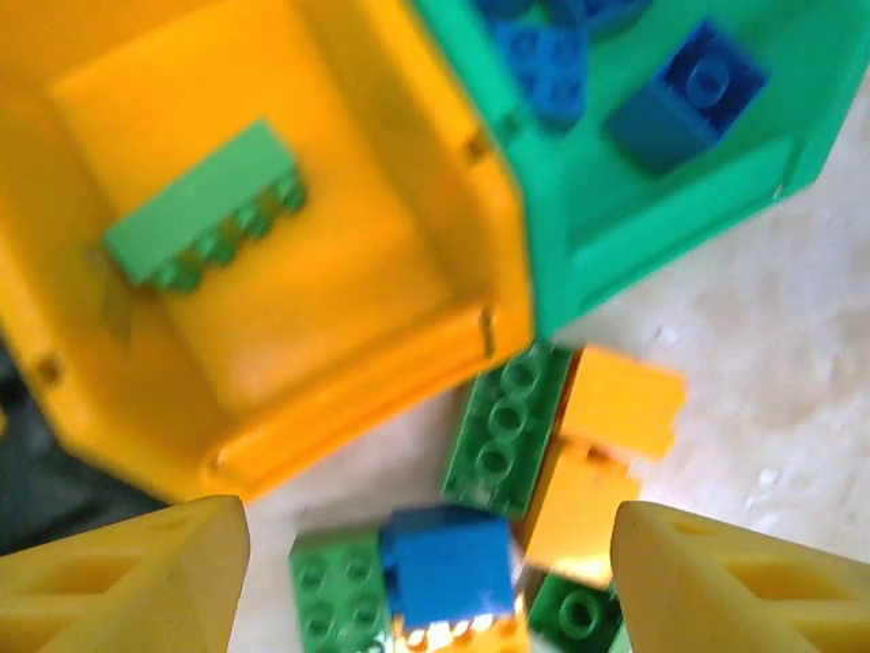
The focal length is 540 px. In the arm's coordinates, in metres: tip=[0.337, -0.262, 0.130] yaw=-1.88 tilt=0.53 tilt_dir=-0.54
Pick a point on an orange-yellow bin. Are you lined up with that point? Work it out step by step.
Orange-yellow bin: at (356, 406)
Spot straight below the gripper: (390, 437)
Offset right in the picture ≈ -0.013 m
Offset up in the picture ≈ 0.015 m
Picture right, in the arm's axes = (cos(yaw), sin(yaw)) = (cos(-1.88), sin(-1.88)) = (-0.304, -0.953)
Picture up, in the arm's axes = (-sin(yaw), cos(yaw)) = (0.953, -0.304)
Move = offset right × picture right + offset up × picture up = -0.013 × (-0.304, -0.953) + 0.015 × (0.953, -0.304) = (0.018, 0.008) m
Target = tip + move = (0.337, -0.262) + (0.018, 0.008) = (0.355, -0.254) m
Length of the move = √(0.018² + 0.008²) = 0.01970 m
Lined up (within 0.02 m)? 0.01970 < 0.02, so yes
